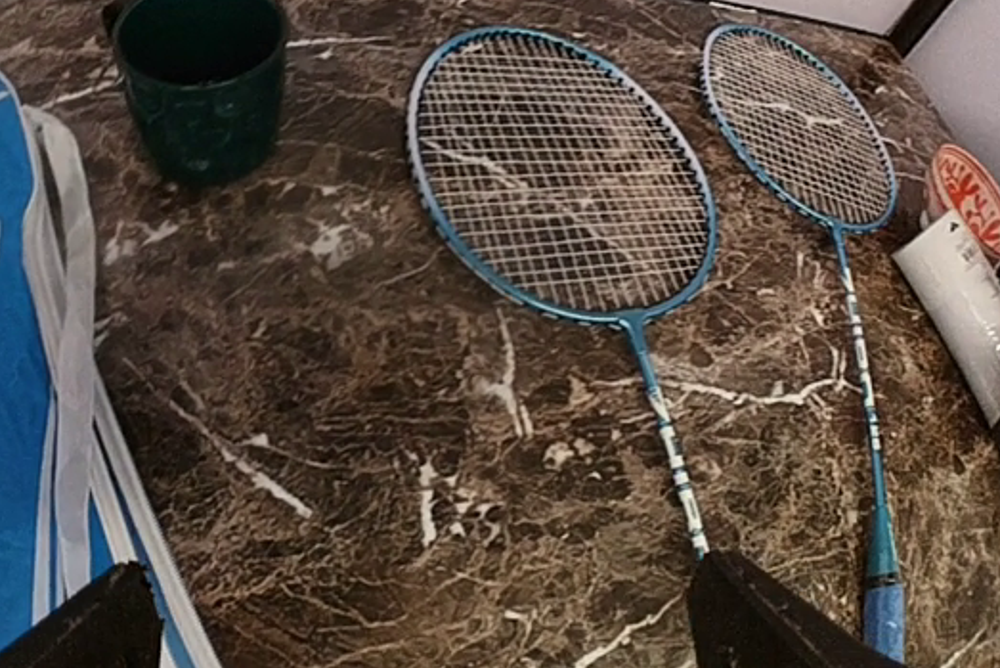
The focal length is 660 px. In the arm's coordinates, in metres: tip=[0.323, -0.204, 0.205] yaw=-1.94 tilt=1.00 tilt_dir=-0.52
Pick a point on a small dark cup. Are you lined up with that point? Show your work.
Small dark cup: at (195, 43)
Where the gripper would land if lowered straight down: (330, 619)
Gap right in the image ≈ -0.095 m
Gap up in the image ≈ 0.279 m
Image right, in the arm's axes = (cos(yaw), sin(yaw)) = (cos(-1.94), sin(-1.94)) = (-0.361, -0.933)
Image up, in the arm's axes = (-sin(yaw), cos(yaw)) = (0.933, -0.361)
Move = gap right × image right + gap up × image up = -0.095 × (-0.361, -0.933) + 0.279 × (0.933, -0.361) = (0.295, -0.012) m
New position = tip + move = (0.323, -0.204) + (0.295, -0.012) = (0.618, -0.216) m
Length of the move = √(0.295² + (-0.012)²) = 0.295 m
Lined up (within 0.02 m)? 0.295 ≥ 0.02, so no
